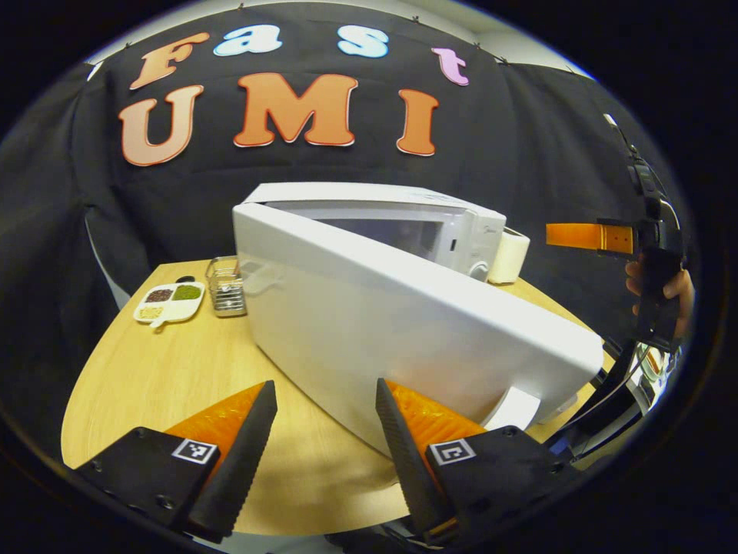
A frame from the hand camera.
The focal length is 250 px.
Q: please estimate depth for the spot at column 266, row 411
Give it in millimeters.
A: 109mm
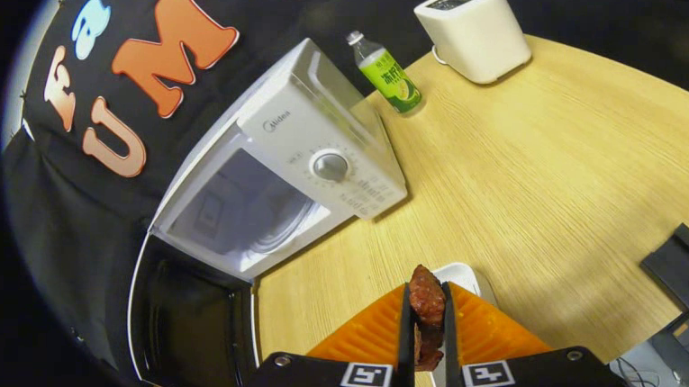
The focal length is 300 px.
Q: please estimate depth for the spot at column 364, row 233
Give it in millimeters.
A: 439mm
